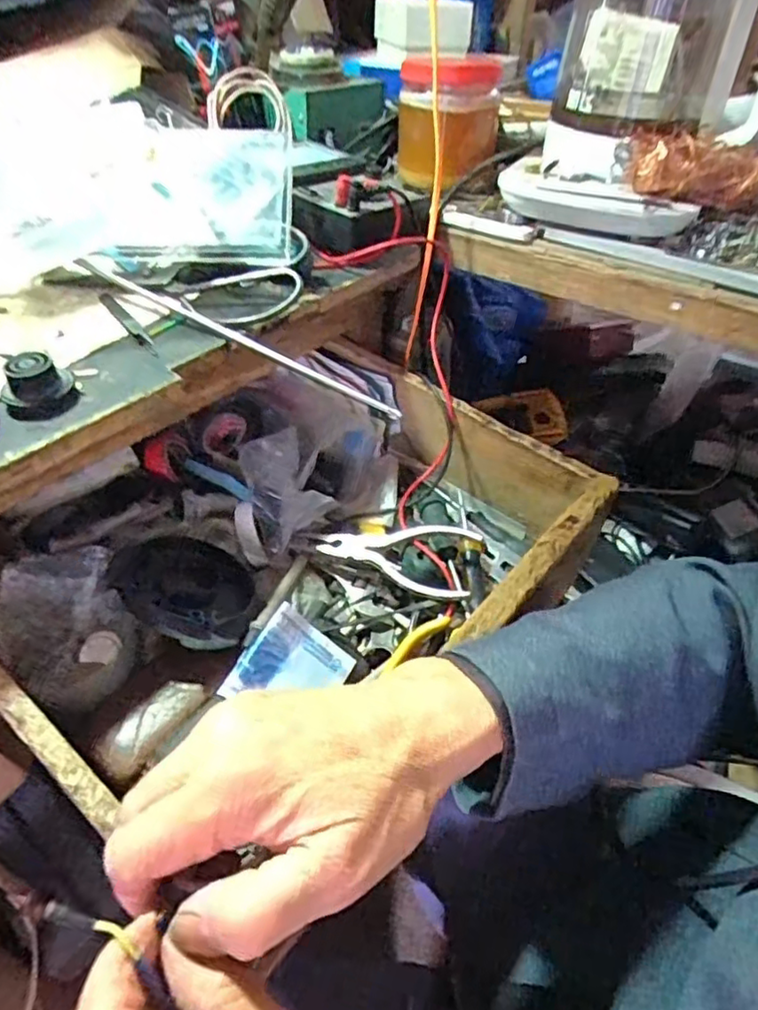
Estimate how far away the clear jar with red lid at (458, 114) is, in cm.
59.5
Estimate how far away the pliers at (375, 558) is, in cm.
49.6
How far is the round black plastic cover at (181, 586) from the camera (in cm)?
44.9
